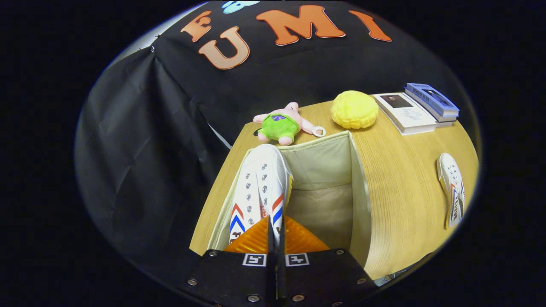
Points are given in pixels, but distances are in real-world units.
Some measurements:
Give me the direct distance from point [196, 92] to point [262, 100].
48.3cm

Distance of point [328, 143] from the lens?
21.6cm

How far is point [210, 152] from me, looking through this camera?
91.5cm

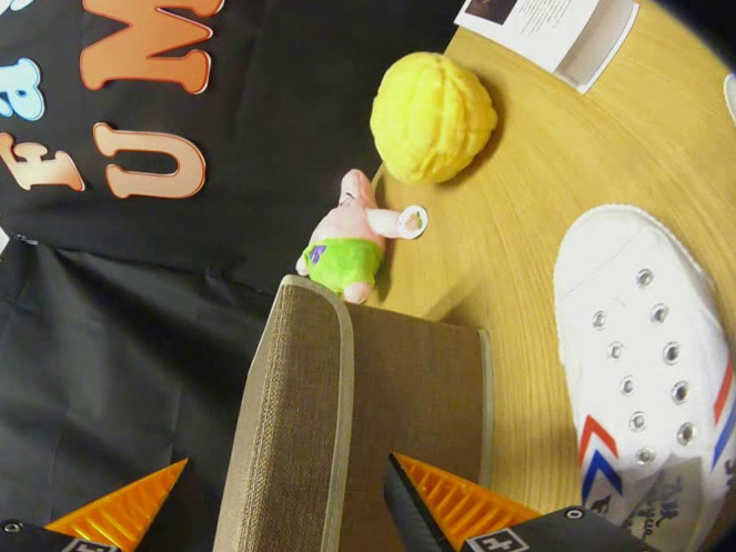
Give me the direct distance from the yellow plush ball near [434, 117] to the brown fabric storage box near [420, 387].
26.2cm

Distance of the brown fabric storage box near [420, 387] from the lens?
23.2cm

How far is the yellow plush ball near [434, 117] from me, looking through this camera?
30.4cm

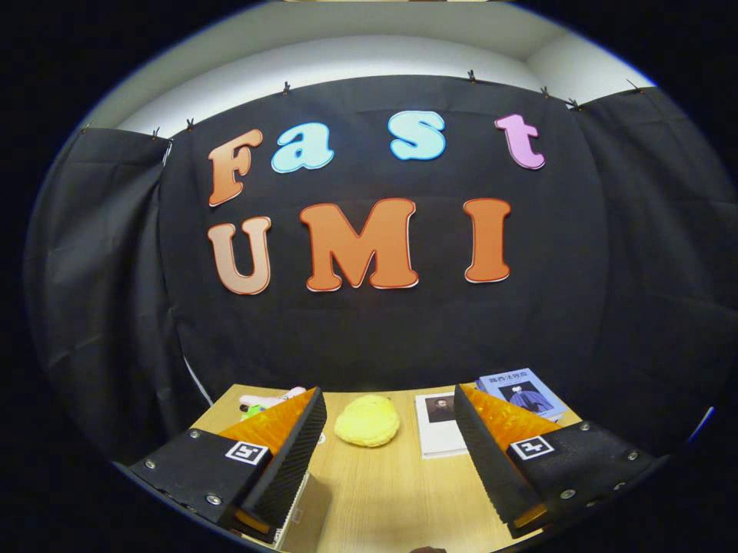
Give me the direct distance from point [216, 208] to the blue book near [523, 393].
122.9cm

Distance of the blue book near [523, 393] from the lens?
46.7cm

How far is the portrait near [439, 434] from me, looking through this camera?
46.3cm

